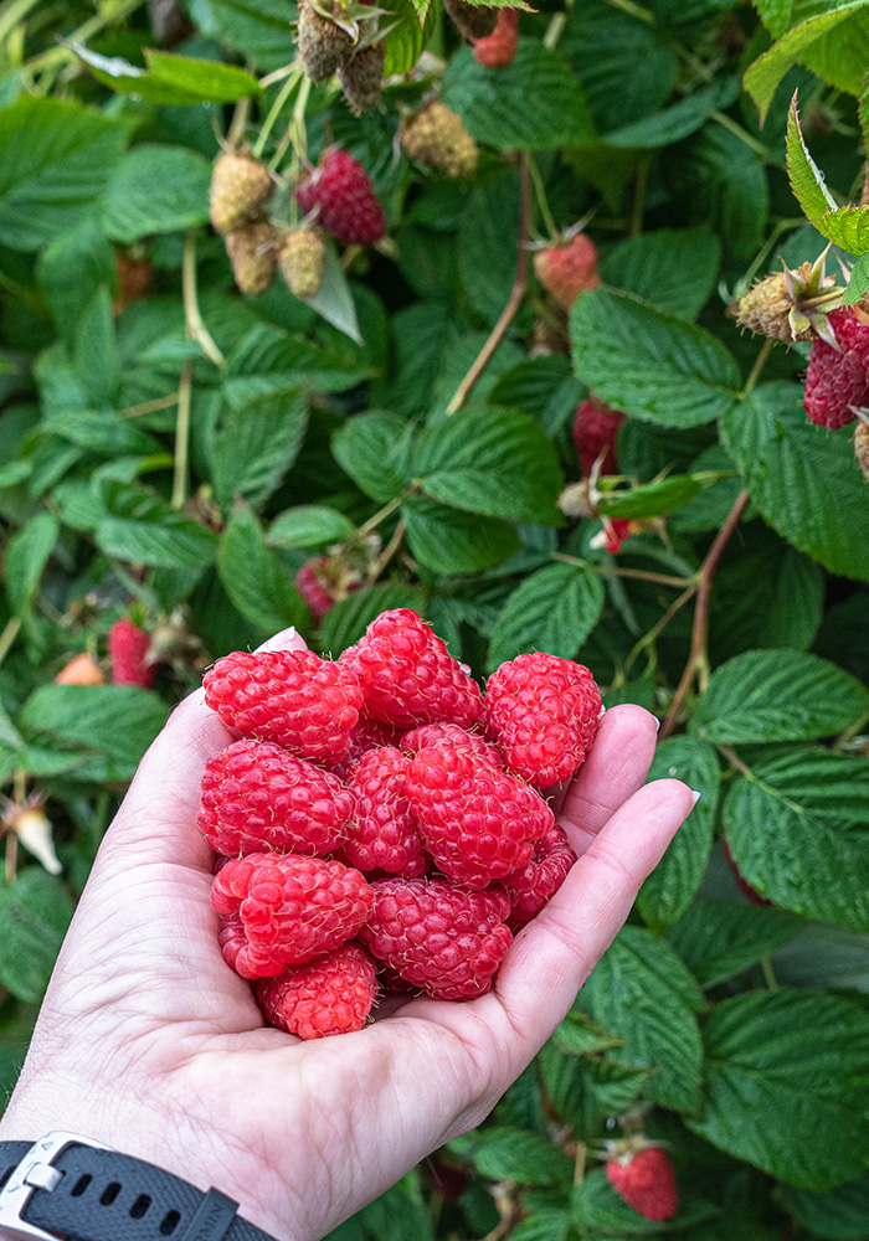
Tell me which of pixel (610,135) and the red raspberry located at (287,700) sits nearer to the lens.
The red raspberry located at (287,700) is the nearer one.
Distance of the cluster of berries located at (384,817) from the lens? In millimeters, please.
Depth: 236 mm.
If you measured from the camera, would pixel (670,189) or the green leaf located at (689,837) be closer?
The green leaf located at (689,837), it seems.
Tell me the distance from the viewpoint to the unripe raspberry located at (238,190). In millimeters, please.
Its depth is about 290 mm.
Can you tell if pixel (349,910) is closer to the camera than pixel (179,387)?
yes
